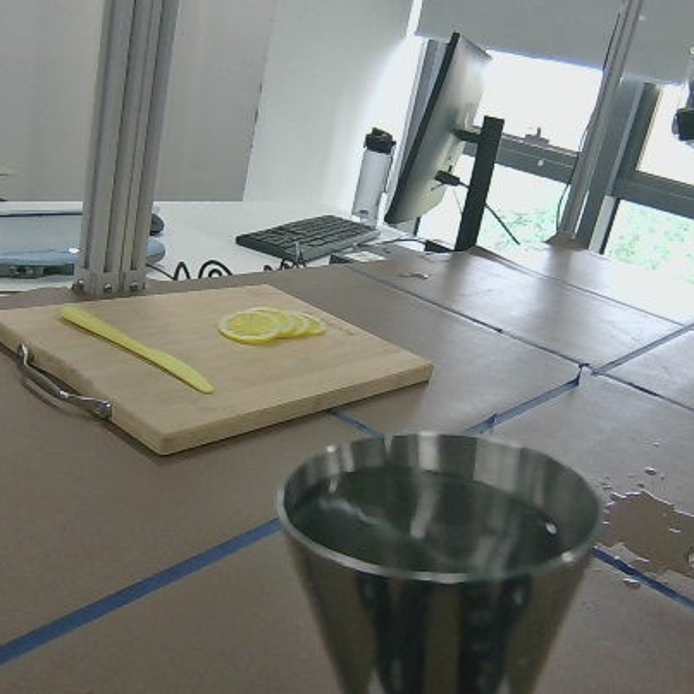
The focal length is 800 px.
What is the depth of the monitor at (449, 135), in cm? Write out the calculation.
True span ≈ 31.9 cm
Opposite edges: (419, 216), (482, 51)
Span in the image = √((482 - 419)² + (216 - 51)²) = 177 px
Depth = focal length × true span / span in the image = 800 × 31.9 / 177 = 144.2 cm
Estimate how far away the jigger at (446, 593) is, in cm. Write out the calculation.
True span ≈ 6.6 cm
Opposite edges: (307, 593), (572, 593)
Span in the image = 572 - 307 = 265 px
Depth = focal length × true span / span in the image = 800 × 6.6 / 265 = 19.9 cm
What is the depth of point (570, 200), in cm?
171.1
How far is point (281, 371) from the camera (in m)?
0.683
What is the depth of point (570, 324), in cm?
111.8
